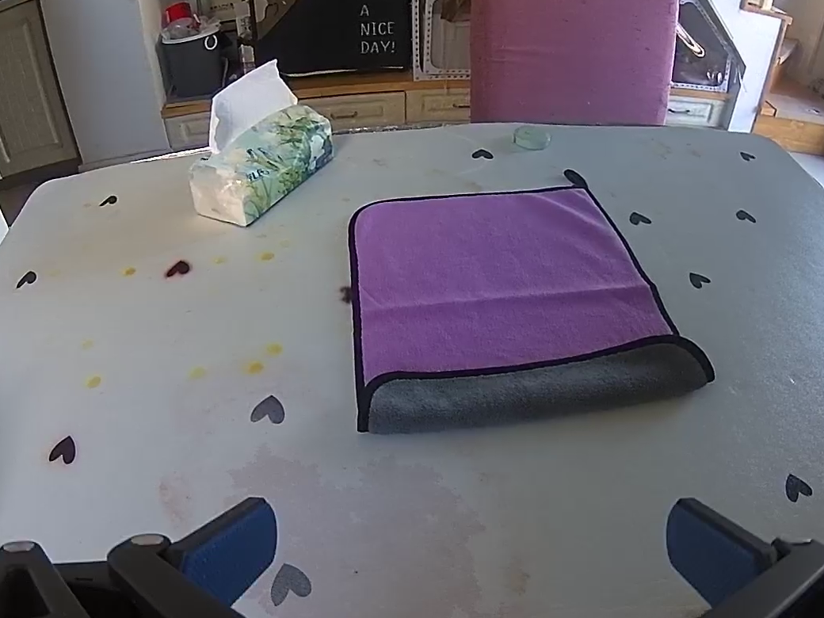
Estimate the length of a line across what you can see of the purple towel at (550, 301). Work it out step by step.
True span ≈ 29.8 cm
Edges: (352, 321), (658, 291)
Span in the image = √((658 − 352)² + (321 − 291)²) = 307 px
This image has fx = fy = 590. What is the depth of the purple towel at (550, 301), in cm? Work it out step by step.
Distance from the camera = focal length × true span ÷ span in the image = 590 × 29.8 ÷ 307 = 57.3 cm
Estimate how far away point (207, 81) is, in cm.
198.3
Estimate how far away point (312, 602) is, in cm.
35.7
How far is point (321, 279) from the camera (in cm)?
56.4
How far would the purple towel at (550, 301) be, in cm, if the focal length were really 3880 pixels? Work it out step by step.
Distance from the camera = focal length × true span ÷ span in the image = 3880 × 29.8 ÷ 307 = 376.6 cm
